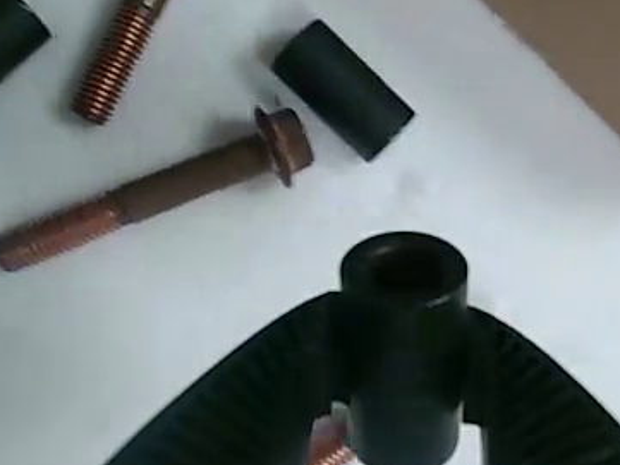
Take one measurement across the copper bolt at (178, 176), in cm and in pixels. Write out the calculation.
Actual size ~ 6.0 cm
Edge pixels: (47, 217), (306, 137)
Size in pixels = sqrt((306 - 47)**2 + (217 - 137)**2) = 271 px
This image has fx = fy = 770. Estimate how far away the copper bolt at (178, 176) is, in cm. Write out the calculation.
Depth = focal length * actual size / size in pixels = 770 * 6.0 / 271 = 17.0 cm
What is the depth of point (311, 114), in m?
0.197
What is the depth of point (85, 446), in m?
0.174
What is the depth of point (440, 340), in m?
0.114
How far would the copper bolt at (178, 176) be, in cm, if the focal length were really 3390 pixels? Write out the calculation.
Depth = focal length * actual size / size in pixels = 3390 * 6.0 / 271 = 75.1 cm
